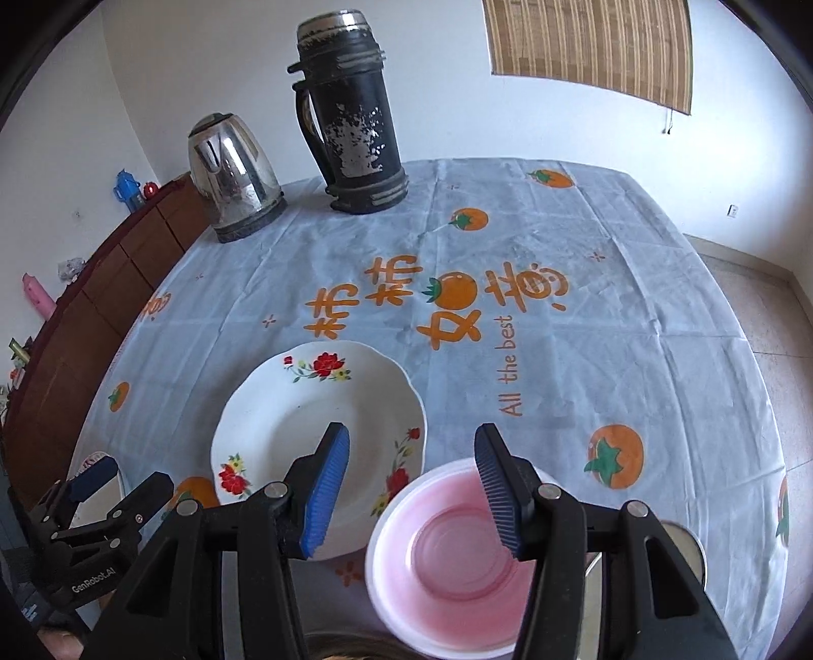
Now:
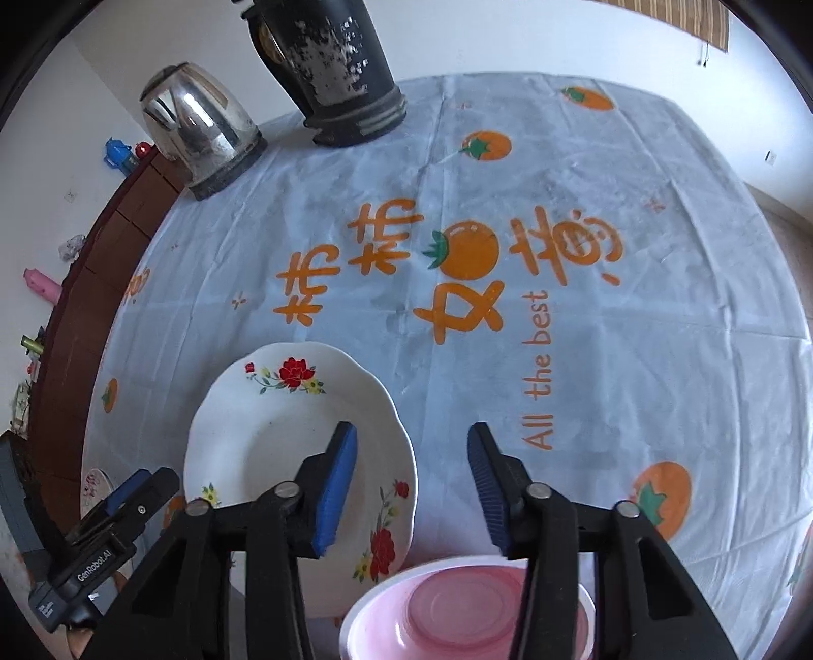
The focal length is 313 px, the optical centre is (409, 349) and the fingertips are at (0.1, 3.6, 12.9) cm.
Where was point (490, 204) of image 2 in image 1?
[471, 261]
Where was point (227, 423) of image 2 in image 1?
[261, 404]
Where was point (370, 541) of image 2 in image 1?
[386, 482]
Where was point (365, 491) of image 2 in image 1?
[381, 446]
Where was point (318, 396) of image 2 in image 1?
[344, 383]
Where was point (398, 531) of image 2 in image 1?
[412, 465]
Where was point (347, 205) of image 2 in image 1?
[364, 258]
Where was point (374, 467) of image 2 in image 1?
[390, 427]
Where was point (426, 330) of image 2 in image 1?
[426, 341]
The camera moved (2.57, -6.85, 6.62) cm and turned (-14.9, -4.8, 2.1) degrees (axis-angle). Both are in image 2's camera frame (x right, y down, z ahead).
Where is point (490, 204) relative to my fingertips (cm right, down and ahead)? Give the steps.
Match in image 1: (471, 261)
Lens distortion: too large to triangulate
Depth: about 23.3 cm
Right of the camera: about 6.7 cm
Down from the camera: about -12.0 cm
From the fingertips = (right, down, depth) - fingertips = (6.7, -12.0, 23.3) - (0.1, 3.6, 12.9) = (6.6, -15.6, 10.4) cm
Between the fingers? no
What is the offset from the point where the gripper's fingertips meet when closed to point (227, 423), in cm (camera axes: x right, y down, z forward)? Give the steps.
Match in image 1: (261, 404)
Lens distortion: large, but it has little effect on this depth
Corrected for the turn = (261, 404) rotated by (14.9, 4.8, -2.1) degrees = (294, 326)
Disparity in y = 326 - 423 = -97 px
Pixels from centre = 326 - 349 = -23 px
Depth = (focal length * move down - pixels from centre * move ahead) / disparity = (313 * (-6.85) - (-23) * 6.62) / (-97) = (-2144.05 - (-152.26)) / (-97) = -1991.79 / (-97) = 20.5 cm
Right of the camera: about -14.0 cm
Down from the camera: about 5.6 cm
From the fingertips = (right, down, depth) - fingertips = (-14.0, 5.6, 20.5) - (0.1, 3.6, 12.9) = (-14.1, 2.0, 7.6) cm
Between the fingers? no
